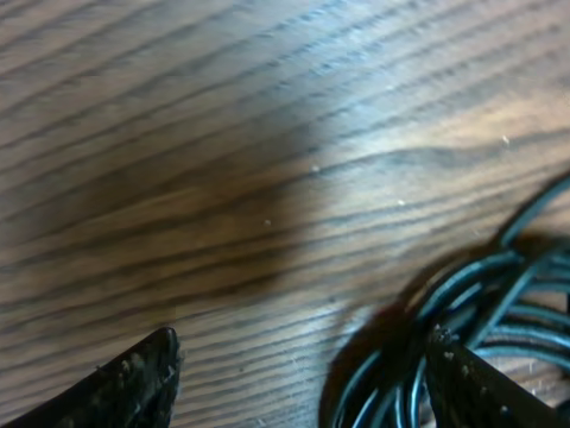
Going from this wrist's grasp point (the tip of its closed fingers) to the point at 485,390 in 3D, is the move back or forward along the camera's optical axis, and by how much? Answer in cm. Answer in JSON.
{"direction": "back", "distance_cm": 2.9}

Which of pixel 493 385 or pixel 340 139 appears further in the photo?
pixel 340 139

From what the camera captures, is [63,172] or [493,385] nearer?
[493,385]

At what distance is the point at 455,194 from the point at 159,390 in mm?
91

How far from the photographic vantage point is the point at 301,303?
11.2 centimetres

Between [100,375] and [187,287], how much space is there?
0.126ft

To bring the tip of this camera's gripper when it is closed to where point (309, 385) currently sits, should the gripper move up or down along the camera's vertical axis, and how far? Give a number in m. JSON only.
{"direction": "down", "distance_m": 0.019}

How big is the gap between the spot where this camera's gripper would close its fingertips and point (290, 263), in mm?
25

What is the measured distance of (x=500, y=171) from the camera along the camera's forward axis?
0.350 feet

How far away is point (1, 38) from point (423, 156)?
0.108 meters

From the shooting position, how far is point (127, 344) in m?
0.111

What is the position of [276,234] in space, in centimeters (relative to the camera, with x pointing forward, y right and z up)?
(10.7, -0.2, -0.6)

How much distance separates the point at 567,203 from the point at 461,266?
0.125 ft

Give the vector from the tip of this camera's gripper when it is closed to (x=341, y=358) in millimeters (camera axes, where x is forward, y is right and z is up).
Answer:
(21, 12, -10)

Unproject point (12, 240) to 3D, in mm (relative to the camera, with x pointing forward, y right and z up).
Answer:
(104, -70, -7)

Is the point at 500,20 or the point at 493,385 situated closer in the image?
the point at 493,385

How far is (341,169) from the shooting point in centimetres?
10.4

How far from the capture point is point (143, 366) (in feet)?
0.258

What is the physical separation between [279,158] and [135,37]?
0.148 feet

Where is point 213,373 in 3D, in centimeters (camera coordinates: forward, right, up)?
(11.5, -2.1, -4.7)

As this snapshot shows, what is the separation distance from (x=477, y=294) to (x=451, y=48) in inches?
2.69

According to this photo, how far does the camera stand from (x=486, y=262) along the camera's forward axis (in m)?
0.108

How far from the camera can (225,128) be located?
0.100 meters

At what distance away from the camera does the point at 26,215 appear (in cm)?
10.2

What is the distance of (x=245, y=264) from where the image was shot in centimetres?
10.8
